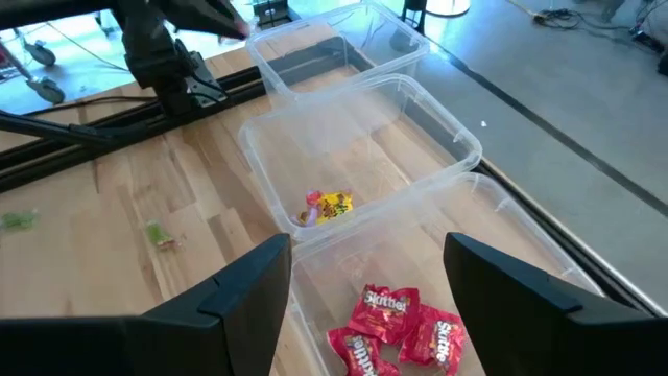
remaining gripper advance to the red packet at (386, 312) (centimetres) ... 24.2
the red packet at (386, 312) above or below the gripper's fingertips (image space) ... below
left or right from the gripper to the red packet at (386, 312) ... right
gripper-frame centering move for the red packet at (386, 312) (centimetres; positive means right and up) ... (4.8, -23.4)
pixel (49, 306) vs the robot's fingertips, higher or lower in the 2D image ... lower
